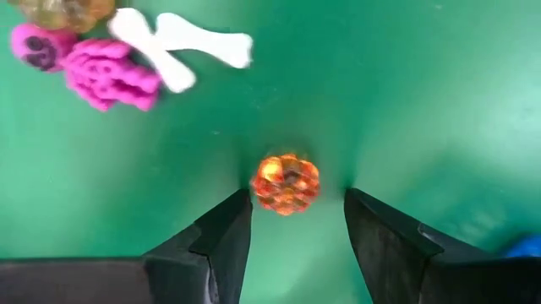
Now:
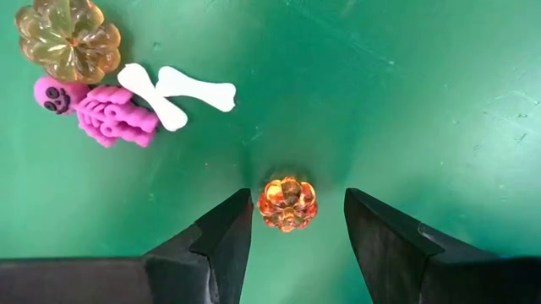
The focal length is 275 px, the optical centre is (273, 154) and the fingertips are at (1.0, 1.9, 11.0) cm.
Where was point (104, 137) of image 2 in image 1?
[98, 99]
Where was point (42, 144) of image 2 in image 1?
[30, 109]
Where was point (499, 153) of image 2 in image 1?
out of view
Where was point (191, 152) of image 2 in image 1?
[199, 118]
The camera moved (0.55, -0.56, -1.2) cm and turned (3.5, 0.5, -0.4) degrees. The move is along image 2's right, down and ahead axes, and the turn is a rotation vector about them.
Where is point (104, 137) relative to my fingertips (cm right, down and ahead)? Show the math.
Match in image 1: (98, 99)
Lens distortion: small
Corrected for the turn = (98, 99) rotated by (-3.5, -0.5, 0.4) degrees = (97, 115)
Disparity in y = 115 - 137 = -22 px
Pixels from centre = 115 - 154 = -39 px
Depth = (focal length × move down - pixels from centre × move ahead) / disparity = (275 × (-0.56) - (-39) × (-1.2)) / (-22) = (-154 - 46.8) / (-22) = -200.8 / (-22) = 9.1 cm
Right of the camera = (x - centre x) × depth / focal length = (104 - 273) × 9.1 / 275 = -5.6 cm
Down from the camera = (y - centre y) × depth / focal length = (137 - 154) × 9.1 / 275 = -0.6 cm
Offset = (right, down, depth) - fingertips = (-5.6, -0.6, 9.1) - (1.0, 1.9, 11.0) = (-6.6, -2.5, -1.9) cm
Between the fingers? no
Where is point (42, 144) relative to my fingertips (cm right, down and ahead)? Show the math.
Match in image 1: (30, 109)
Lens distortion: small
Corrected for the turn = (30, 109) rotated by (-3.5, -0.5, 0.4) degrees = (28, 124)
Disparity in y = 124 - 144 = -20 px
Pixels from centre = 124 - 154 = -30 px
Depth = (focal length × move down - pixels from centre × move ahead) / disparity = (275 × (-0.56) - (-30) × (-1.2)) / (-20) = (-154 - 36) / (-20) = -190 / (-20) = 9.5 cm
Right of the camera = (x - centre x) × depth / focal length = (42 - 273) × 9.5 / 275 = -8.0 cm
Down from the camera = (y - centre y) × depth / focal length = (144 - 154) × 9.5 / 275 = -0.3 cm
Offset = (right, down, depth) - fingertips = (-8.0, -0.3, 9.5) - (1.0, 1.9, 11.0) = (-9.0, -2.2, -1.5) cm
Between the fingers? no
